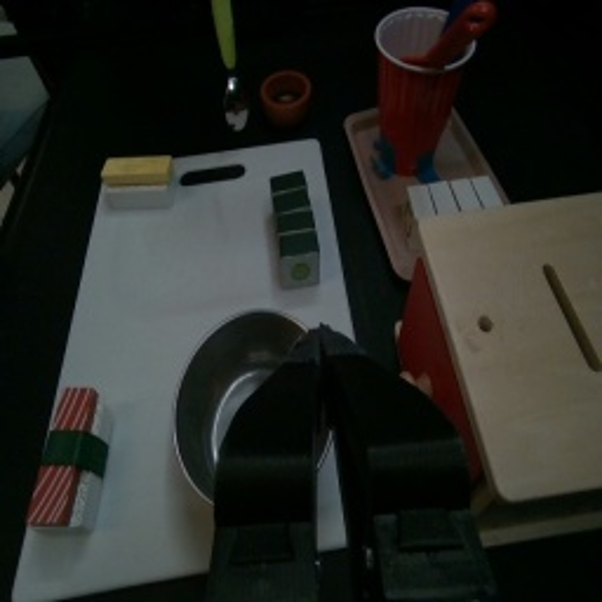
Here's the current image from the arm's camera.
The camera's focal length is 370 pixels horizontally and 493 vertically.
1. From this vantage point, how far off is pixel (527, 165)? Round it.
The picture puts pixel (527, 165) at a depth of 18 inches.
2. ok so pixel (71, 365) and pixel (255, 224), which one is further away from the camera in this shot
Measured from the camera, the farther of pixel (71, 365) and pixel (255, 224) is pixel (255, 224).
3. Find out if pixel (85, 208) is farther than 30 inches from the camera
no
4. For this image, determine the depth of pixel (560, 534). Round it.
From where the picture was taken, pixel (560, 534) is about 10 inches away.
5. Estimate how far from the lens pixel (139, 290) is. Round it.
From where the picture was taken, pixel (139, 290) is about 15 inches away.
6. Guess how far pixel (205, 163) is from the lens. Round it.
The distance between the lens and pixel (205, 163) is 19 inches.
